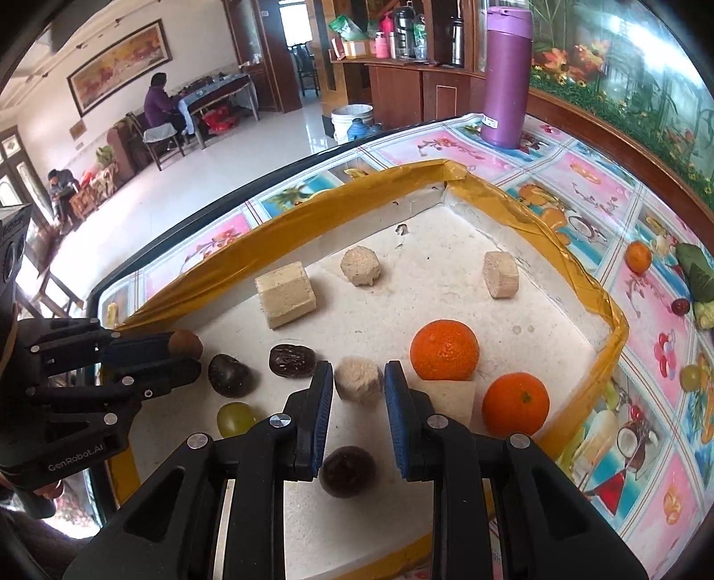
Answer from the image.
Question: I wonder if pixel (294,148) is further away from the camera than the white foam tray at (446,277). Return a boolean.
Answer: True

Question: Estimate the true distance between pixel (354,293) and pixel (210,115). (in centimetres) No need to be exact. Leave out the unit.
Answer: 409

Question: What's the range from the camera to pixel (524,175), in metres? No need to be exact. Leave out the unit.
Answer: 0.25

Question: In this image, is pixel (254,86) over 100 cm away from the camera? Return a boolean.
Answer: True

